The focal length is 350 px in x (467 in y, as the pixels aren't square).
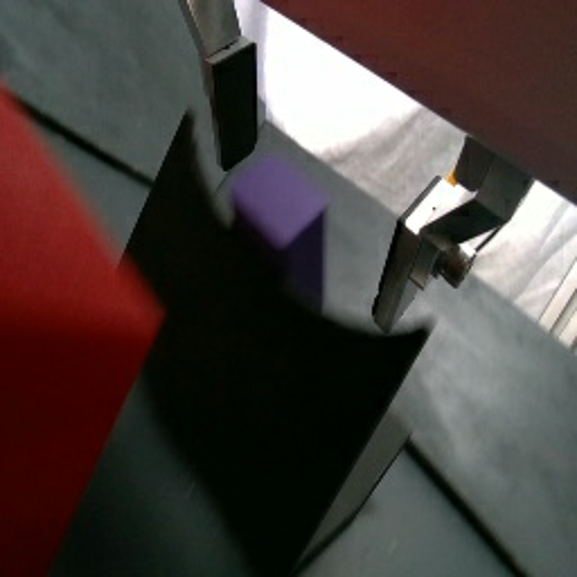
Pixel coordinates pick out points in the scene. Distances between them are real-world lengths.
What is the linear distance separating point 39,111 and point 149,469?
288 mm

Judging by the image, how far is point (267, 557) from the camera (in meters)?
0.10

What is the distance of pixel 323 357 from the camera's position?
0.10 m

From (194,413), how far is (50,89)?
0.957 ft

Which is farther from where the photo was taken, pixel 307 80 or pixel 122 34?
pixel 307 80

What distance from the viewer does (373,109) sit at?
585mm

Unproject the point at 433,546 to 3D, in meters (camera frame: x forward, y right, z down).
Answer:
(0.195, 0.085, 0.107)

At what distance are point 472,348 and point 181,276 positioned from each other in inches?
12.57

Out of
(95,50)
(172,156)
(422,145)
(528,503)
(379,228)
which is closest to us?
(172,156)

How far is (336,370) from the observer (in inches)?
4.02

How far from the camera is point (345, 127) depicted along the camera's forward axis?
604 millimetres

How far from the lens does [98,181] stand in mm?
287

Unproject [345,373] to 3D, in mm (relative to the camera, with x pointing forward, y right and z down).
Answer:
(101, 18, 18)

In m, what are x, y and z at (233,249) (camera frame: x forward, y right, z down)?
(0.126, -0.017, -0.011)

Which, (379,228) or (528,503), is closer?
(528,503)

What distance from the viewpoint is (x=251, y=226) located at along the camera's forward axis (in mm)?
120

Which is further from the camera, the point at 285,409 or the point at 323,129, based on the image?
the point at 323,129

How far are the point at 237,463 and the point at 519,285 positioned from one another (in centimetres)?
49.7

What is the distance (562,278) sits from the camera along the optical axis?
0.46 metres

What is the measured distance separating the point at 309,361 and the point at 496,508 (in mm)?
253

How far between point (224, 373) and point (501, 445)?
28.3cm

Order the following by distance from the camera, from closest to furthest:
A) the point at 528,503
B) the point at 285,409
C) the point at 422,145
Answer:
1. the point at 285,409
2. the point at 528,503
3. the point at 422,145

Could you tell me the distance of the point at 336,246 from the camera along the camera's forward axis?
426 millimetres
